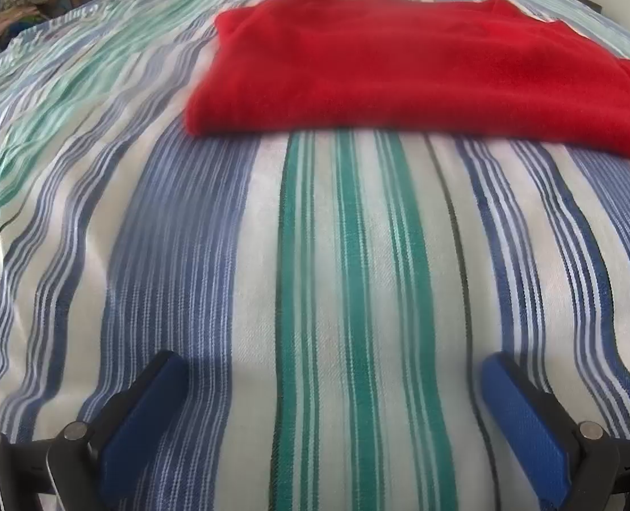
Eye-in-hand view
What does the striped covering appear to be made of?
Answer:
It appears to be made of woven fabric.
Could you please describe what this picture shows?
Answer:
The picture shows a folded red cloth item lying on a blue, green and white striped fabric, with the two blue-padded fingers of a gripper at the lower edge.
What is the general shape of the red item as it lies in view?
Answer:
It is roughly rectangular and flat.
Depth to the striped bedspread at (x=337, y=278), please. I need it in inches. Number only.
Answer:
4.0
what depth is the spot at (x=254, y=258) at
I need it in inches. Number only.
Answer:
4.2
Now determine: the spot at (x=425, y=161) or the spot at (x=100, y=419), which is farther from the camera?
Answer:
spot at (x=425, y=161)
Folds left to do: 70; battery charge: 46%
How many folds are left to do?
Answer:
70 folds
Tell me which of the spot at (x=371, y=229) and the red knitted garment at (x=422, y=74) sits nearer to the lens.
Answer:
spot at (x=371, y=229)
